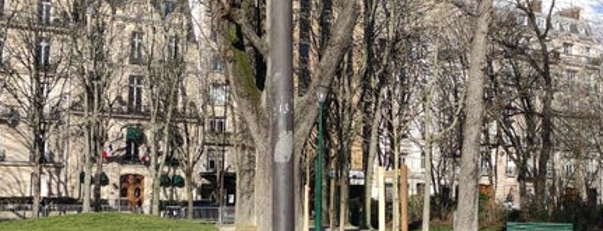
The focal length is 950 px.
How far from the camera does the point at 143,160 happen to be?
58450mm

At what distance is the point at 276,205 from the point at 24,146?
54.6 meters

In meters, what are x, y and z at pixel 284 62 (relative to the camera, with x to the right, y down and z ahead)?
(-0.09, -0.30, 5.25)

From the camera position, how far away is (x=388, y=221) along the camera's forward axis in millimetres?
33045

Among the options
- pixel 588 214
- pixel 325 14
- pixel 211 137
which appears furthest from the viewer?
pixel 211 137

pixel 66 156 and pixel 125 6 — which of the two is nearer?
pixel 125 6

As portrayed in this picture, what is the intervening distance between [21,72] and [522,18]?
26636mm

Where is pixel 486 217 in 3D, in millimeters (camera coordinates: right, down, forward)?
(6500, 3593, 33335)

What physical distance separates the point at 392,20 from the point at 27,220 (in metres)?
14.1

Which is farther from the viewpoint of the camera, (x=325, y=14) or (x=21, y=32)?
(x=21, y=32)

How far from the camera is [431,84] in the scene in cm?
3118

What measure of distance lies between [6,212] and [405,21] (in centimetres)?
2458

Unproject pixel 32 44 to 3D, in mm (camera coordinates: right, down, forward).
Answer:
(-11956, -3177, 42104)

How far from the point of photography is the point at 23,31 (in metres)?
42.2

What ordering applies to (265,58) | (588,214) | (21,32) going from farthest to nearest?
1. (21,32)
2. (588,214)
3. (265,58)

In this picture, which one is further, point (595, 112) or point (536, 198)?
point (595, 112)

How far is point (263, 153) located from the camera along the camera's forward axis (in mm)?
20952

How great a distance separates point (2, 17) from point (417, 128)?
23.7 metres

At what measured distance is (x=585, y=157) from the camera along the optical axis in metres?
50.8

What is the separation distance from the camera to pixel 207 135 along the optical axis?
55512 mm

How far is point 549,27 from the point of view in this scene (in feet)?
110

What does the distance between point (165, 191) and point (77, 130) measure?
725 centimetres

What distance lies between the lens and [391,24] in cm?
3233
